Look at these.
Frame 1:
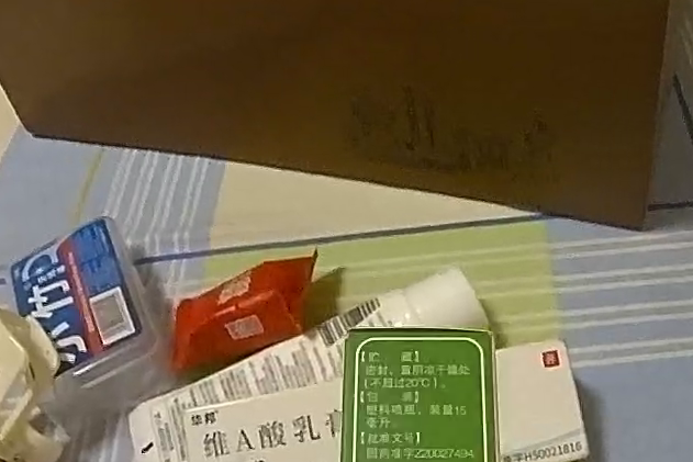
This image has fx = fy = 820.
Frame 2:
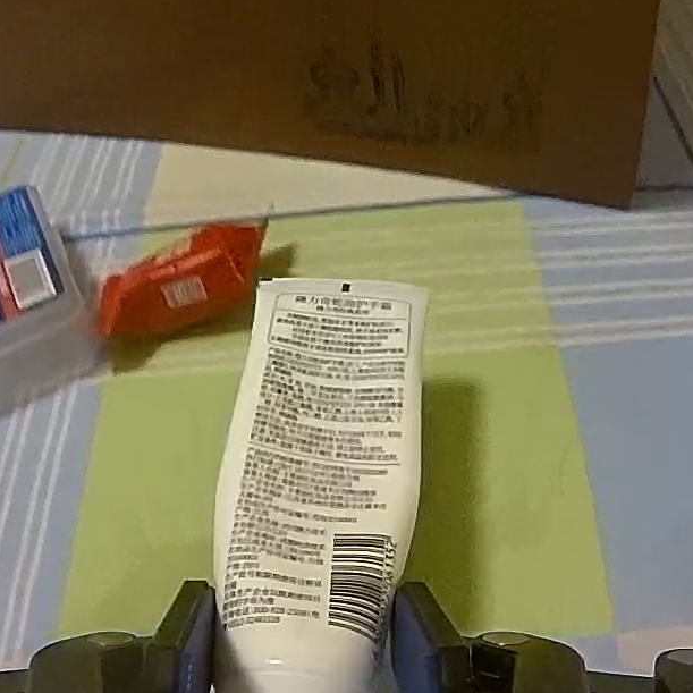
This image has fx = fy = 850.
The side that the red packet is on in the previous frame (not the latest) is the left.
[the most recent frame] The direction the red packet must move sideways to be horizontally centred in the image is right.
